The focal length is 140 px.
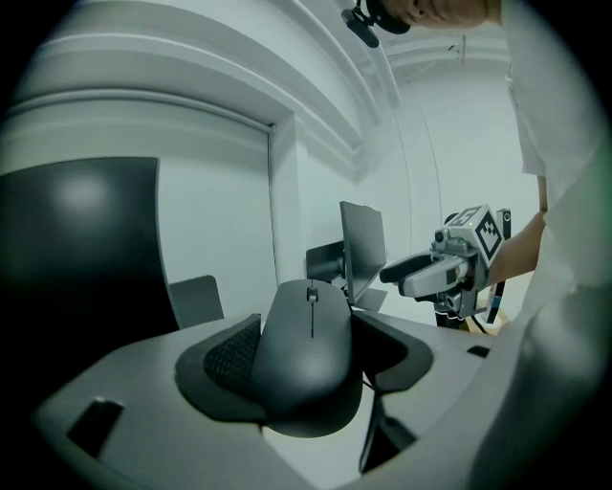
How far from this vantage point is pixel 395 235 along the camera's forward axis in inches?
54.66

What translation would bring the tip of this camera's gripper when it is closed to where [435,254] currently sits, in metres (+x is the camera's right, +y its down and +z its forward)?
(0.211, -0.036, 0.086)

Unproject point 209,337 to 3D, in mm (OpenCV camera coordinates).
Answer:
(-41, 40, 48)

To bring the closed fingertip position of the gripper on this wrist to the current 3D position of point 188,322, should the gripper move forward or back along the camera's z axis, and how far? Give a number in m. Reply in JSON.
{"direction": "forward", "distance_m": 0.185}

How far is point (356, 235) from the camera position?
0.470m

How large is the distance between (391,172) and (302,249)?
1.347 meters

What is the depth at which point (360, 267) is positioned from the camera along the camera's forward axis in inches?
19.31

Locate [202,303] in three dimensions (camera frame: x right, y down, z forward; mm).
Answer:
(-287, 166, 330)

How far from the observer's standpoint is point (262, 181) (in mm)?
789

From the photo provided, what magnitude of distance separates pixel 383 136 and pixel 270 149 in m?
1.350

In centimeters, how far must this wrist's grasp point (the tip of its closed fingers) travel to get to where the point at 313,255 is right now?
62.3

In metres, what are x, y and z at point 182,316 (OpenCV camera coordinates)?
(-0.322, 0.189, 0.282)

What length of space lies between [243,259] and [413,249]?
152.9 cm

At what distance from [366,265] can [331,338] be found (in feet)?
1.702

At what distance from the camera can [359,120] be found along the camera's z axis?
137.4cm

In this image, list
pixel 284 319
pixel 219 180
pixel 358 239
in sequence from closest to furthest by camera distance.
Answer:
pixel 284 319, pixel 358 239, pixel 219 180

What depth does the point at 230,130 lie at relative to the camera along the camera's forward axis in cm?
59.7

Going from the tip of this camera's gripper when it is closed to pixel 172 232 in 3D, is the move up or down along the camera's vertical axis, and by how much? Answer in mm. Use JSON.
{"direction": "up", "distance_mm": 99}

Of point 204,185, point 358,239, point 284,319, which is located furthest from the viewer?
point 204,185

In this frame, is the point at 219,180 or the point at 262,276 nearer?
the point at 219,180

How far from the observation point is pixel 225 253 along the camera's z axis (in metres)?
0.633

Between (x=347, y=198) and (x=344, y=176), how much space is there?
21.0 centimetres

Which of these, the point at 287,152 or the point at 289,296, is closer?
the point at 289,296

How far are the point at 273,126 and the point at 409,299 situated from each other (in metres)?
1.271

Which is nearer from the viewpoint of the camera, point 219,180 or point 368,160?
point 219,180

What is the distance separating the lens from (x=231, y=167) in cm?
63.4

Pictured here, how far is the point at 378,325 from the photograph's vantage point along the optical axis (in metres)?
0.062
